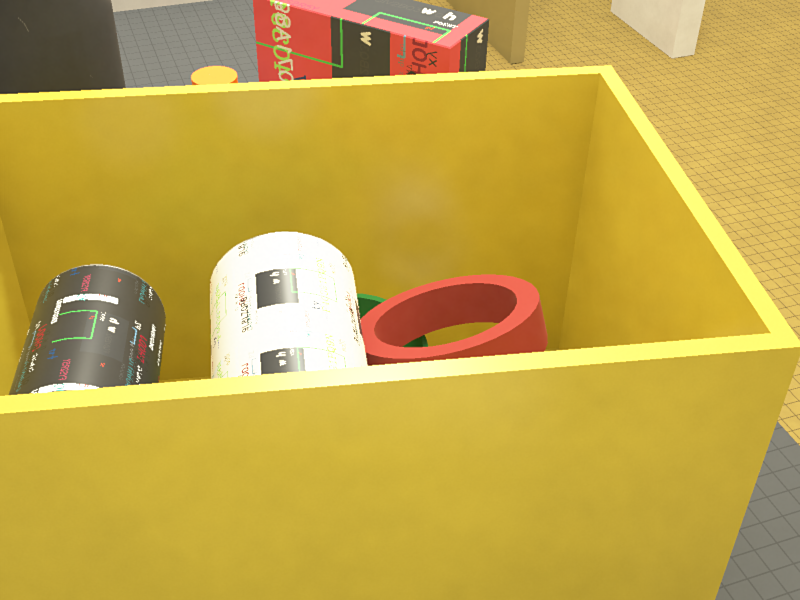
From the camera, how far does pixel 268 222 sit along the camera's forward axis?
0.636m

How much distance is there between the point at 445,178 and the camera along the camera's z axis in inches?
24.98

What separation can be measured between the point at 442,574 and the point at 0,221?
34.0cm

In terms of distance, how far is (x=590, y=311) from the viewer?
0.657m

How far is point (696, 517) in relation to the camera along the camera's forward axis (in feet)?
1.548

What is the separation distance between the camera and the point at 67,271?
51.5 centimetres

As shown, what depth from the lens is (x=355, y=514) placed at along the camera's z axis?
43.7 cm

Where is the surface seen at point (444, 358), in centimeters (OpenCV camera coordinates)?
(2.1, 2.8, 48.1)

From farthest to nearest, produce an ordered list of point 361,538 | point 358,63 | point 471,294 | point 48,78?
point 358,63, point 48,78, point 471,294, point 361,538

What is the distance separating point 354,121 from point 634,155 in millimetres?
164

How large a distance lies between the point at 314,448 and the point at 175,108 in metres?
0.259

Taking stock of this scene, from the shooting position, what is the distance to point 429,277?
68.1 cm

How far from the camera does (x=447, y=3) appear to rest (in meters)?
2.830

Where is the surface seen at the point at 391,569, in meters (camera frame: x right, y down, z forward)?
(-0.004, 0.123, 0.464)

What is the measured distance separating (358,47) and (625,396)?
0.355 m

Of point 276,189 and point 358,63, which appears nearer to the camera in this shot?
point 276,189

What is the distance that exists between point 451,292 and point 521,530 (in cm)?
15.2

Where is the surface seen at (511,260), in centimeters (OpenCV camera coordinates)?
(7.5, -2.7, 68.2)

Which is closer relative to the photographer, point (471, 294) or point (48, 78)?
point (471, 294)

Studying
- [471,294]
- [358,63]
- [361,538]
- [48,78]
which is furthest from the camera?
[358,63]

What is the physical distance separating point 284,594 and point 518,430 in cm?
13.8

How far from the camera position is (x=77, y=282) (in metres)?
0.503

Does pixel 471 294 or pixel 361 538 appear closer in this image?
pixel 361 538
